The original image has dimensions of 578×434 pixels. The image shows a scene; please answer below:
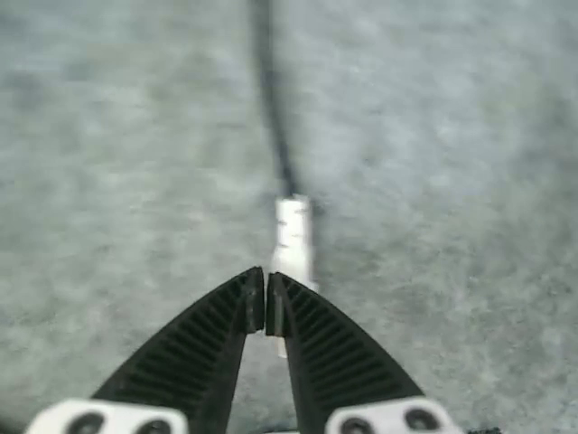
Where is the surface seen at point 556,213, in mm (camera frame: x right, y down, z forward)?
(81, -1, 127)

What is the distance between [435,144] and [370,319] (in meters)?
0.066

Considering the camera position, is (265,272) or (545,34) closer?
(545,34)

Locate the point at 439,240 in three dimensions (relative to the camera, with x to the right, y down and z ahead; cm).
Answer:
(4.6, 0.8, 13.3)

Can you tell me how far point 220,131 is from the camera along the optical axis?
0.119m

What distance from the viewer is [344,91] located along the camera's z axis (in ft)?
0.372

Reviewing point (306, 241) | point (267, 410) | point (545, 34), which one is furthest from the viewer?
point (267, 410)

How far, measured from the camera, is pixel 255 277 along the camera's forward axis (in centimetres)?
12.3

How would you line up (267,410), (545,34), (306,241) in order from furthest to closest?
1. (267,410)
2. (306,241)
3. (545,34)

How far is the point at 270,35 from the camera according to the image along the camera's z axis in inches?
4.25

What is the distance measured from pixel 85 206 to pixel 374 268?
97 millimetres

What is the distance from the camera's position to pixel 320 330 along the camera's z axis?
103 millimetres

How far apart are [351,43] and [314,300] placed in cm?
7.0

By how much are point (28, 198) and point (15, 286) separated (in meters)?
0.038

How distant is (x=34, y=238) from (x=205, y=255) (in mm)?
58

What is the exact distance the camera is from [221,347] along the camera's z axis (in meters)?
0.096

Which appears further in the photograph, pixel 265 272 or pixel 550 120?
pixel 265 272

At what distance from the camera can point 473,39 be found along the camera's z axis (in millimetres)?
107

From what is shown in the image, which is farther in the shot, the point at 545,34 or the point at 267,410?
the point at 267,410

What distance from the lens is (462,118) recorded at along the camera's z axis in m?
0.116

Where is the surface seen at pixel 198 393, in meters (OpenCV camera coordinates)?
(-0.020, 0.036, 0.082)

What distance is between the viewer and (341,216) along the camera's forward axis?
13.0 cm

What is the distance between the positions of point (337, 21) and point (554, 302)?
4.65 inches
